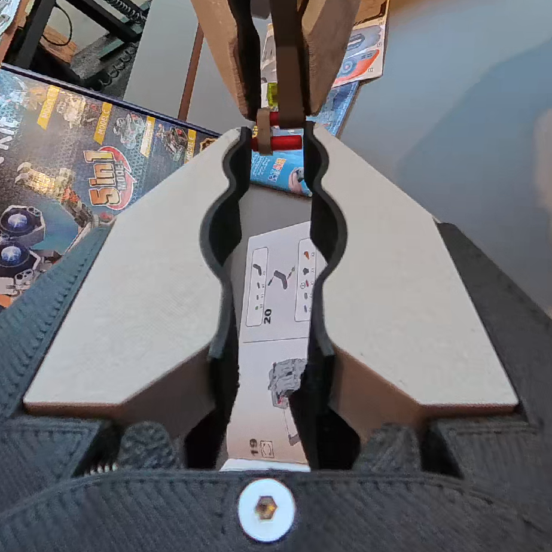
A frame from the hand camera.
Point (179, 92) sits 631 millimetres from the camera.
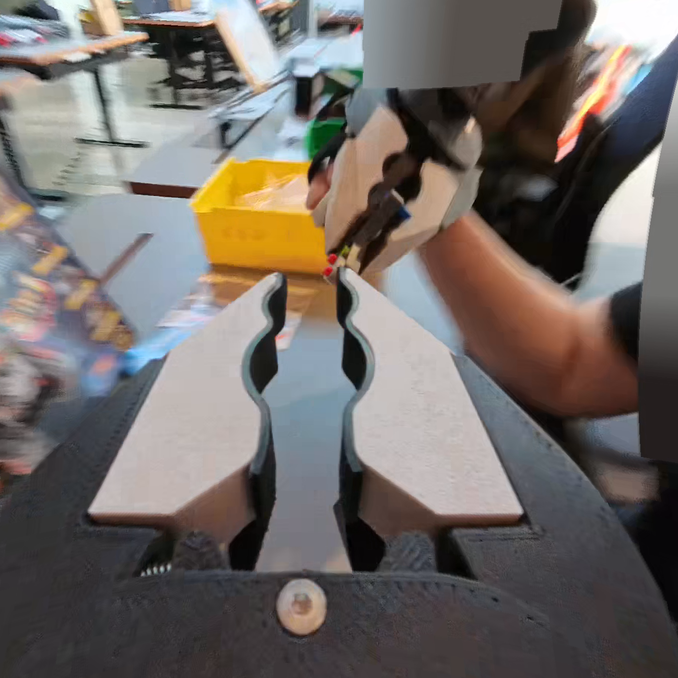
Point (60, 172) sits 2607 millimetres from the camera.
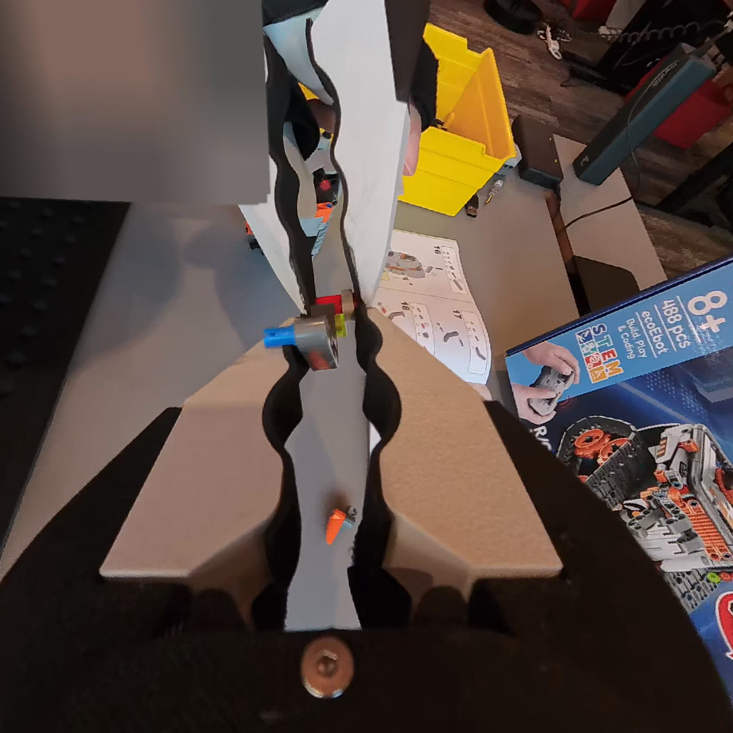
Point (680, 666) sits 58 millimetres from the camera.
